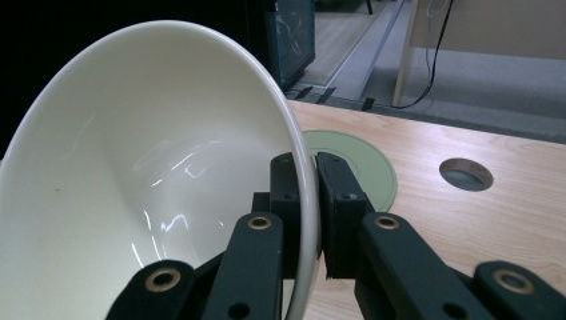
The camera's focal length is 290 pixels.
Guess how far the point at (x=346, y=156) is from the lens. Reply in plain English.
The point at (x=346, y=156) lies at roughly 33.1 centimetres from the camera.
Work out which of the cream bowl seen at (x=152, y=194) and the point at (x=518, y=220) is closer to the camera. Reply in plain English.
Of the cream bowl seen at (x=152, y=194) and the point at (x=518, y=220), the camera is closer to the cream bowl seen at (x=152, y=194).
depth check: the point at (x=394, y=191) beyond the point at (x=451, y=263)?
yep
In this image, which is closer: the point at (x=30, y=159) or the point at (x=457, y=194)? Reply in plain English.
Of the point at (x=30, y=159) and the point at (x=457, y=194), nearest the camera position is the point at (x=30, y=159).
Along the viewing direction, how far away is the point at (x=71, y=236)? Reply in plain English.
In camera coordinates, the point at (x=71, y=236) has a depth of 15.4 centimetres.
Let me check the distance from the point at (x=394, y=191) to the cream bowl seen at (x=152, y=194). Reply in plain English.
The real-world distance between the point at (x=394, y=191) and the cream bowl seen at (x=152, y=194) is approximately 22.0 centimetres.
